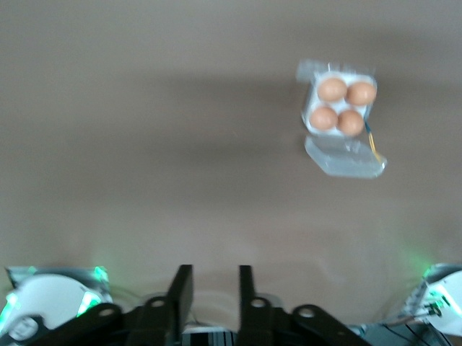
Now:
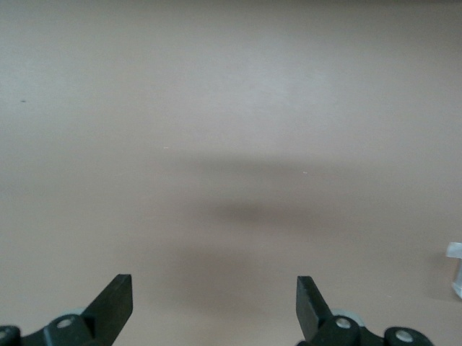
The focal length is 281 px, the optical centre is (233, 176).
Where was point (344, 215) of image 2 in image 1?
[167, 23]
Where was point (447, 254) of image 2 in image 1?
[297, 79]
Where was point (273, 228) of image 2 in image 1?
[71, 48]
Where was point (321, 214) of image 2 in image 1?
[134, 22]
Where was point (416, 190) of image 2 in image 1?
out of view
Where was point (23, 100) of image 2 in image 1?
out of view
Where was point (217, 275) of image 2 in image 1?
[13, 124]
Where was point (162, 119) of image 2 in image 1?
out of view
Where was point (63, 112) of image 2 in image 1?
out of view
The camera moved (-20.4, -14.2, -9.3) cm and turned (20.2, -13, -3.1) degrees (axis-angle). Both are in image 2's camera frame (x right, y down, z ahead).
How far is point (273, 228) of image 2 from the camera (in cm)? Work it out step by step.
In image 1: (71, 48)
Lens distortion: small
Without the rotation = (71, 48) rotated by (-20.2, 13, 3.1) degrees = (161, 156)
Parallax in x = 161 - 273 = -112 px
Pixels from centre = 161 - 233 = -72 px
Depth = (focal length * move right - pixels from centre * move ahead) / parallax = (281 * (-20.4) - (-72) * (-9.3)) / (-112) = (-5732.4 - 669.6) / (-112) = -6402 / (-112) = 57.2 cm
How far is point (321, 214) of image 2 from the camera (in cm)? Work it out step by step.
In image 1: (134, 22)
Lens distortion: small
Without the rotation = (134, 22) rotated by (-20.2, 13, 3.1) degrees = (214, 135)
Parallax in x = 214 - 321 = -107 px
Pixels from centre = 214 - 233 = -19 px
Depth = (focal length * move right - pixels from centre * move ahead) / parallax = (281 * (-20.4) - (-19) * (-9.3)) / (-107) = (-5732.4 - 176.7) / (-107) = -5909.1 / (-107) = 55.2 cm
